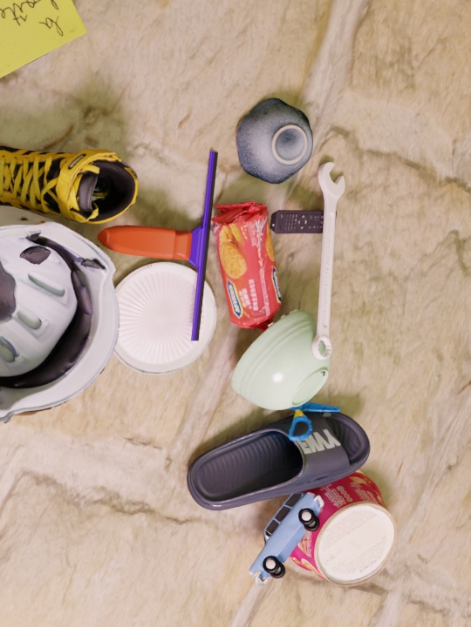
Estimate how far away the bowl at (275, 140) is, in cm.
103.9
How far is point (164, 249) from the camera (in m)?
0.969
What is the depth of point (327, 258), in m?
1.054
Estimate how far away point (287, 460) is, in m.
1.079
